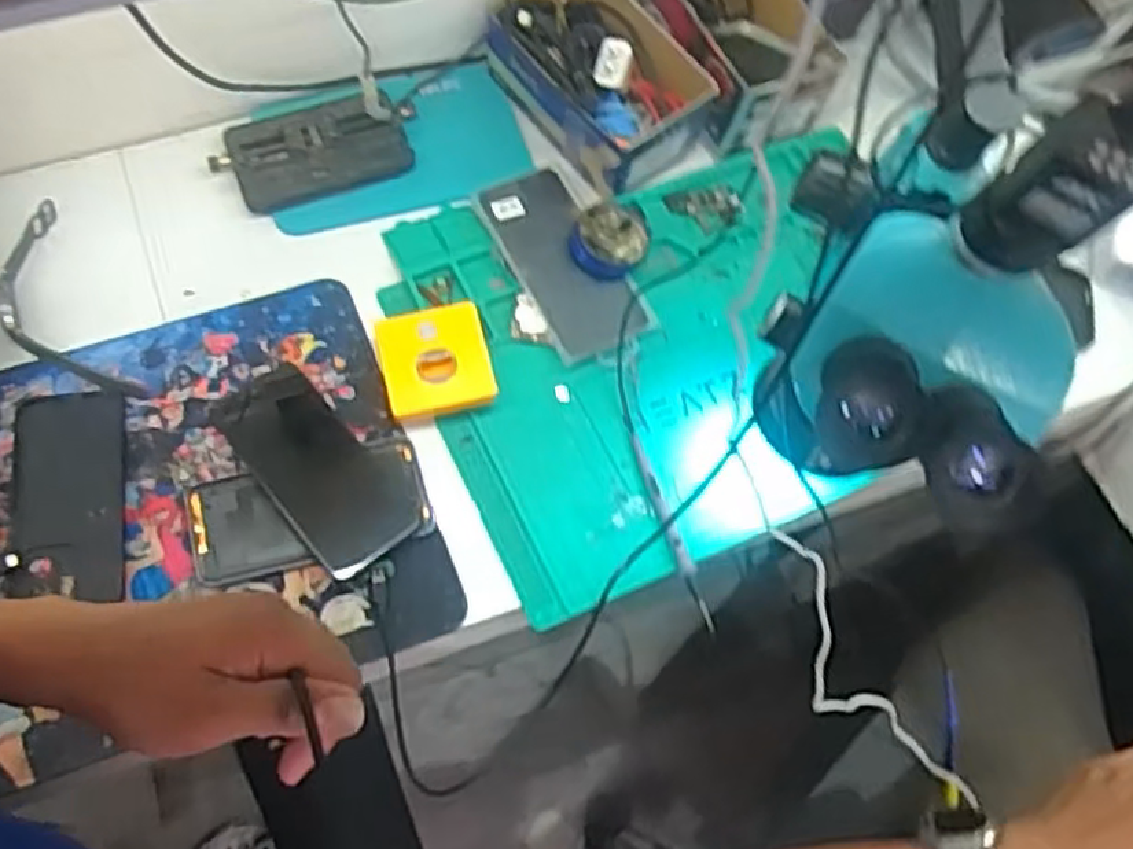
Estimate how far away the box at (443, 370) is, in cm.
74.5
